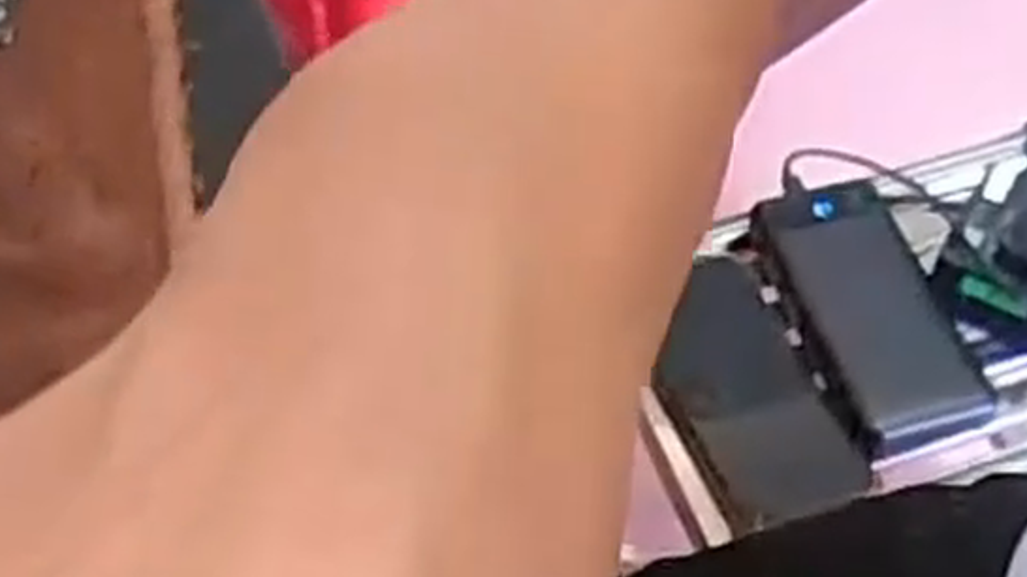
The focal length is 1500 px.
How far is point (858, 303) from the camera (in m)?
0.783
